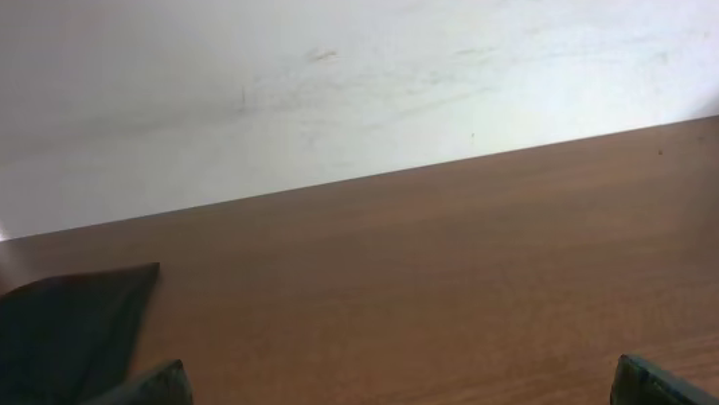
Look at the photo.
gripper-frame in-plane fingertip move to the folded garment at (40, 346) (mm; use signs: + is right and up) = -310, -183
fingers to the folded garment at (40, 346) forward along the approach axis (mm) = 214
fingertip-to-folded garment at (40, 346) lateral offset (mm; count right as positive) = -310
